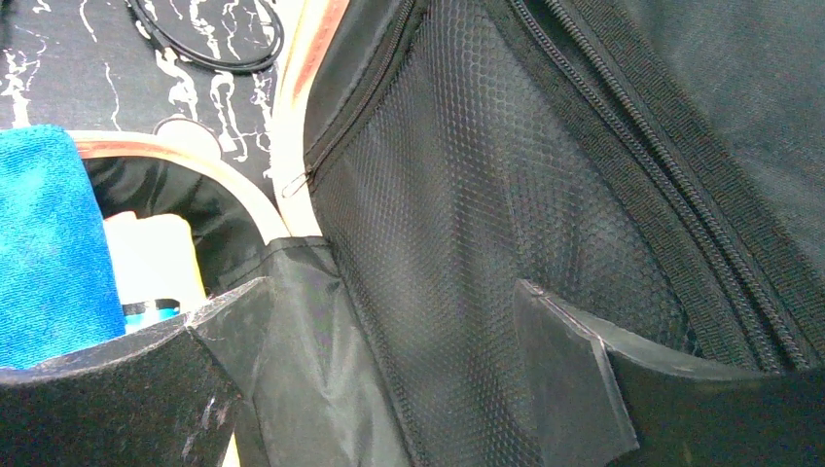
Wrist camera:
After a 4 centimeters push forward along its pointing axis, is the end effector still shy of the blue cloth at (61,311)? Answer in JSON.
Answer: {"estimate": false}
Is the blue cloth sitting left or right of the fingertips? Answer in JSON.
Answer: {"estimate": "left"}
